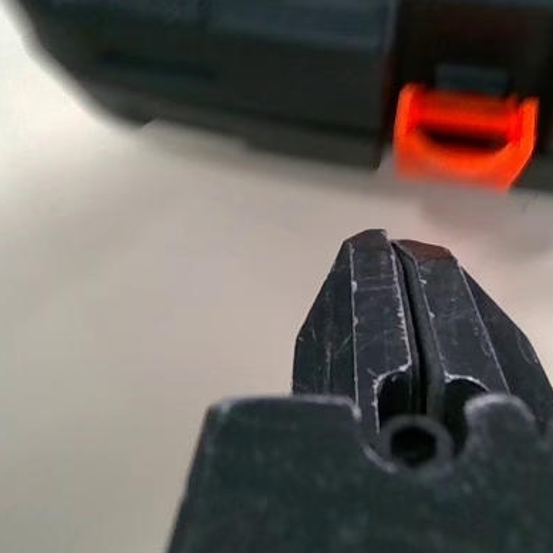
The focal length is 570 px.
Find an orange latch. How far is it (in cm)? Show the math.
Position in the image: (466, 138)
Edge pixels: (396, 129), (534, 146)
Apparent size = sqrt((534 - 396)^2 + (146 - 129)^2) = 139 px
Physical size: about 2.9 cm
Distance from the camera = focal length * physical size / apparent size = 570 * 2.9 / 139 = 11.9 cm
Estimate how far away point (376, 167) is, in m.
0.14
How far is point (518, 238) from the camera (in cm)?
15.6
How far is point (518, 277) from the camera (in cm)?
15.1
